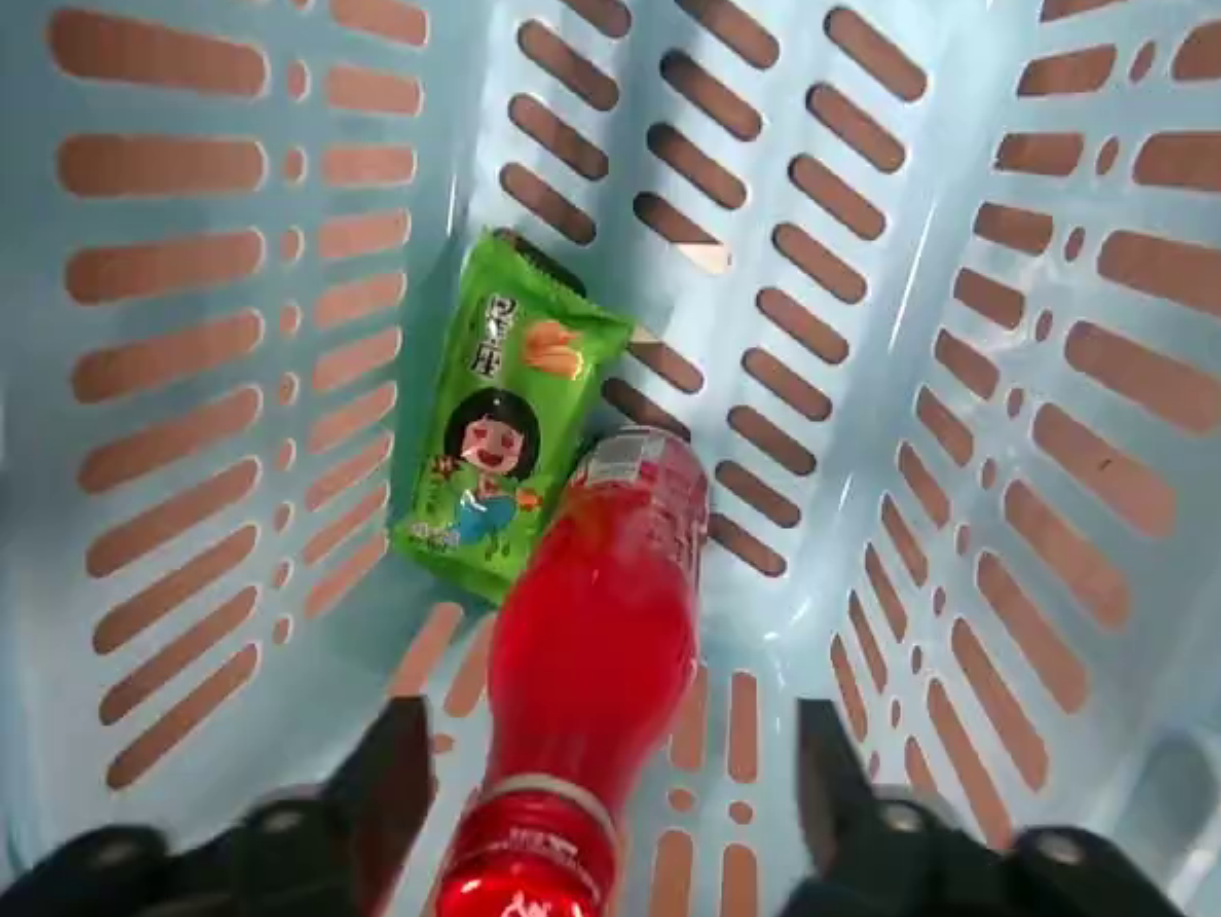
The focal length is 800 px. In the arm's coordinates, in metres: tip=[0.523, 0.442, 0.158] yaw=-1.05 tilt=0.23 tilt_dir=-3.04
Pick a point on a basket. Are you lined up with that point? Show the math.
Basket: at (948, 223)
Going straight down, the gripper lands at: (631, 656)
Offset right in the picture ≈ 0.088 m
Offset up in the picture ≈ 0.085 m
Picture right, in the arm's axes = (cos(yaw), sin(yaw)) = (cos(-1.05), sin(-1.05)) = (0.498, -0.867)
Picture up, in the arm's axes = (-sin(yaw), cos(yaw)) = (0.867, 0.498)
Move = offset right · picture right + offset up · picture up = 0.088 · (0.498, -0.867) + 0.085 · (0.867, 0.498) = (0.118, -0.034) m
New position = tip + move = (0.523, 0.442) + (0.118, -0.034) = (0.641, 0.408) m
Distance to move = √(0.118² + (-0.034)²) = 0.123 m
Lined up (within 0.02 m)? 0.123 ≥ 0.02, so no
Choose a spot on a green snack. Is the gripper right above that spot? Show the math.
Green snack: at (531, 346)
Going straight down, the gripper lands at: (631, 656)
Offset right in the picture ≈ -0.045 m
Offset up in the picture ≈ 0.049 m
Picture right, in the arm's axes = (cos(yaw), sin(yaw)) = (cos(-1.05), sin(-1.05)) = (0.498, -0.867)
Picture up, in the arm's axes = (-sin(yaw), cos(yaw)) = (0.867, 0.498)
Move = offset right · picture right + offset up · picture up = -0.045 · (0.498, -0.867) + 0.049 · (0.867, 0.498) = (0.020, 0.063) m
New position = tip + move = (0.523, 0.442) + (0.020, 0.063) = (0.543, 0.505) m
Distance to move = √(0.020² + 0.063²) = 0.066 m
Lined up (within 0.02 m)? 0.066 ≥ 0.02, so no
